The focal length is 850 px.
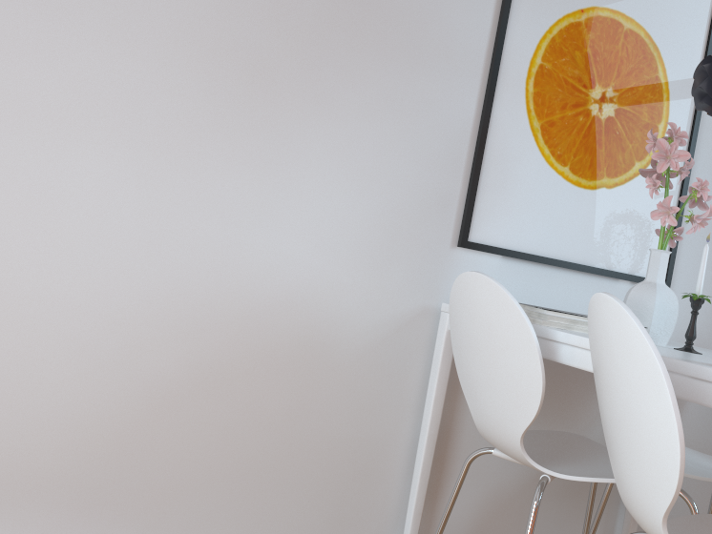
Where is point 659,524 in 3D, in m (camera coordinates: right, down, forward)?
(0.50, 0.43, 1.41)

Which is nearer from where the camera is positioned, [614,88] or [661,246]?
[661,246]

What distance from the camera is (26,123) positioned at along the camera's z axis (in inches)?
74.6

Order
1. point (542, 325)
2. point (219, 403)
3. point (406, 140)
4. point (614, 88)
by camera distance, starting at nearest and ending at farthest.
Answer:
1. point (542, 325)
2. point (219, 403)
3. point (406, 140)
4. point (614, 88)

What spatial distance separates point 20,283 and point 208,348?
0.47m

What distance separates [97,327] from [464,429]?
108 cm

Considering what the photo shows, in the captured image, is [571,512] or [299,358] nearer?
[299,358]

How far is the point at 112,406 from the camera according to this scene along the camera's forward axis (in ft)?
6.67

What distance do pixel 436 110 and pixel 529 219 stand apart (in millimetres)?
436

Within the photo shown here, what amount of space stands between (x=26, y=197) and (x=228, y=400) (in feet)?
2.29

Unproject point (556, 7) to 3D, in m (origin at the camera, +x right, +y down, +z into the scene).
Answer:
(0.59, -0.76, 2.46)

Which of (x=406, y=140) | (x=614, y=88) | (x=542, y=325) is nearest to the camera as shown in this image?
(x=542, y=325)

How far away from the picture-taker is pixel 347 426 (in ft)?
7.55

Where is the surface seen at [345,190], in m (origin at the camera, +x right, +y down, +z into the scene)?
(-0.03, -0.20, 2.24)

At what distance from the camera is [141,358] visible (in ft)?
6.73

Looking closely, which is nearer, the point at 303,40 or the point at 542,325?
the point at 542,325

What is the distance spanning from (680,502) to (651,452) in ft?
5.41

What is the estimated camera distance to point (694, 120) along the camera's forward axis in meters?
2.71

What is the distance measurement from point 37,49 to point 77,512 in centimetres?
109

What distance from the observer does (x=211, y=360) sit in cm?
212

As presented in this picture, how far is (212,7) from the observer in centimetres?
205

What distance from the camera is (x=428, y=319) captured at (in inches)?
93.6

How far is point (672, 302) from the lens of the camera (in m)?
2.15
